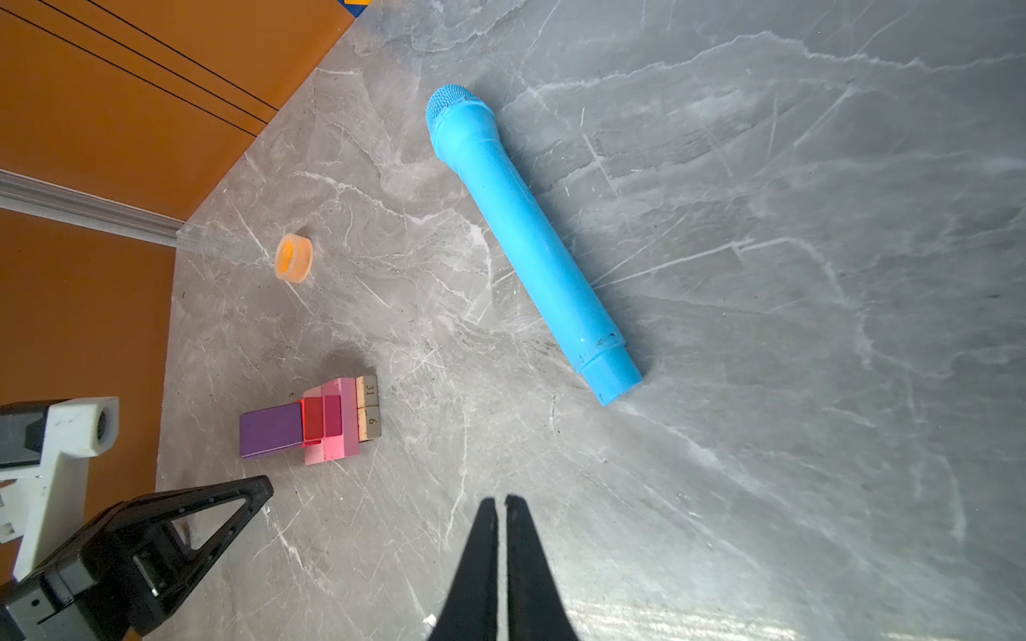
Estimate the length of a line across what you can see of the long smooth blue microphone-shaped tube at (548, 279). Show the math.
Physical size ≈ 22.4 cm
Edges: (439, 89), (617, 397)
Size in the image = √((617 − 439)² + (397 − 89)²) = 356 px
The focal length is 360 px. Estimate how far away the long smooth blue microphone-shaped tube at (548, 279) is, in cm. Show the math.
Distance = focal length × physical size ÷ size in the image = 360 × 22.4 ÷ 356 = 22.7 cm
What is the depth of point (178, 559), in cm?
23.7
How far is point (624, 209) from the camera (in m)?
0.21
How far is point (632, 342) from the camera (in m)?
0.20
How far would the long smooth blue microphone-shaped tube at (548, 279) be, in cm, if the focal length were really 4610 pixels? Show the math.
Distance = focal length × physical size ÷ size in the image = 4610 × 22.4 ÷ 356 = 290.1 cm
